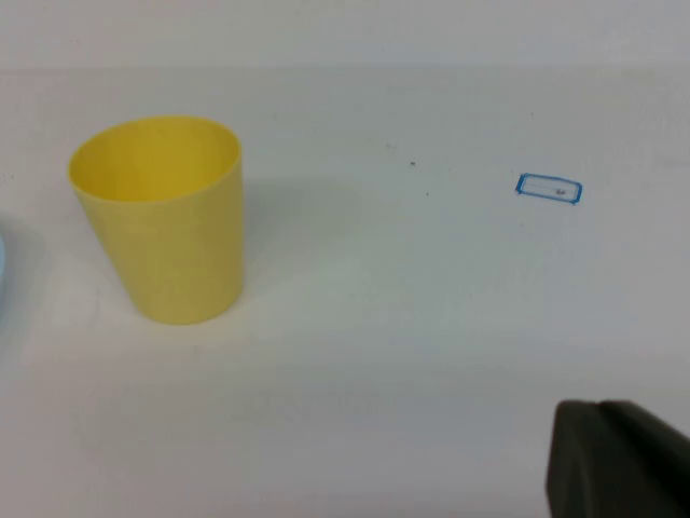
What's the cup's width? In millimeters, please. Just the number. 67
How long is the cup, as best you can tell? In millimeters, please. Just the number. 102
